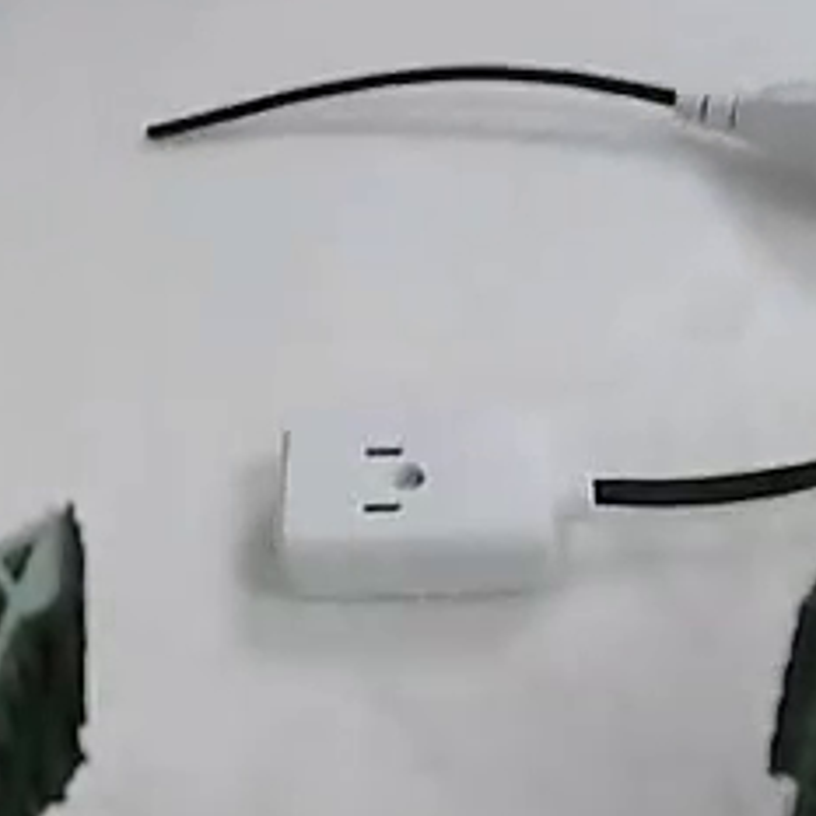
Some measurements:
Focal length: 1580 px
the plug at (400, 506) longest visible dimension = 2.2 inches
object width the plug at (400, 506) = 1.3 inches
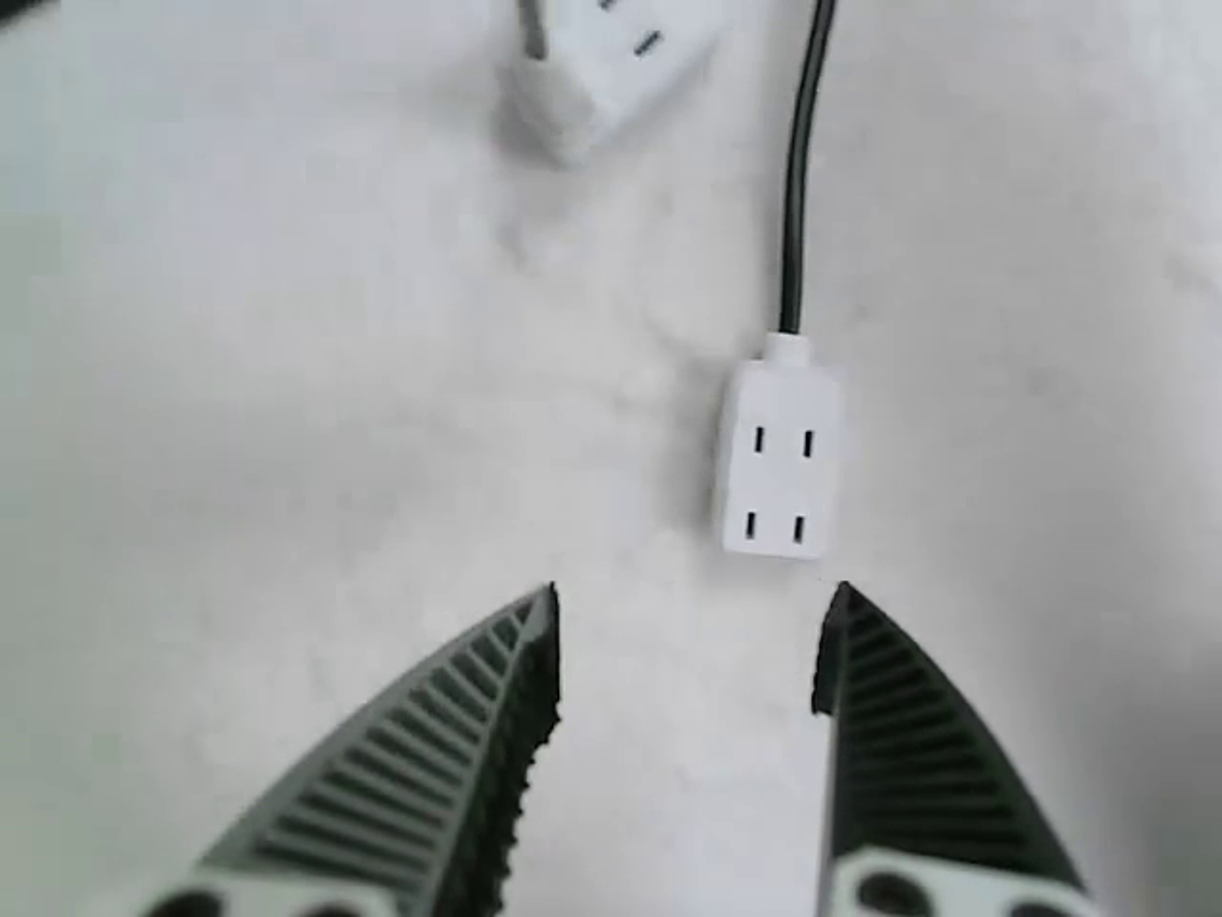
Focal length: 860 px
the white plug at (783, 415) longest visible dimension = 2.3 inches
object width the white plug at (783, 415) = 1.2 inches
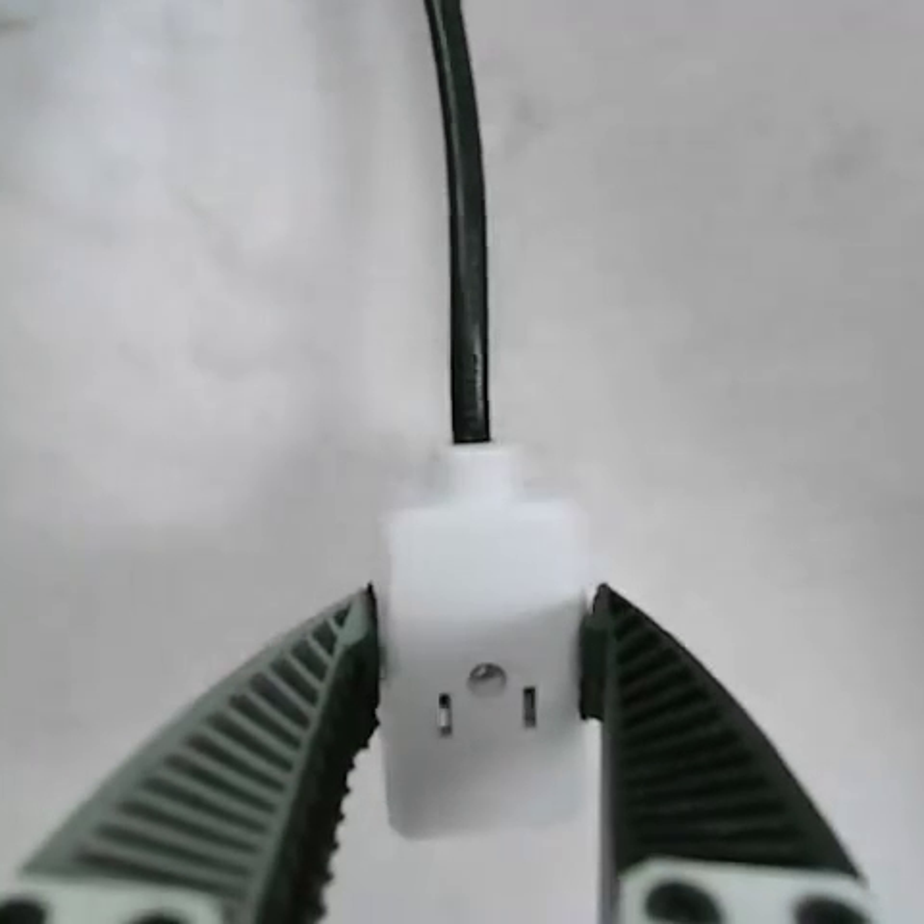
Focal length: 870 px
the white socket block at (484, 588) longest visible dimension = 2.2 inches
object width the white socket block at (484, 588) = 1.1 inches
